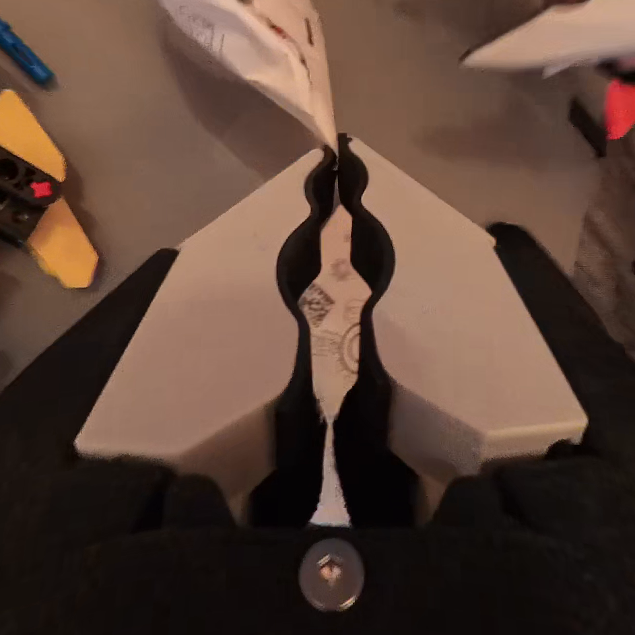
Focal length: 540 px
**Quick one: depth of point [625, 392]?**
I'd estimate 7.3 cm.

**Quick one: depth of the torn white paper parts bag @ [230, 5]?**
I'd estimate 10.3 cm.

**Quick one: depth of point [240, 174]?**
I'd estimate 17.8 cm.

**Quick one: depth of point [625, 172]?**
I'd estimate 205.7 cm.

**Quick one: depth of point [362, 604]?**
I'd estimate 5.5 cm.

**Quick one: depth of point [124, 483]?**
I'd estimate 6.8 cm.

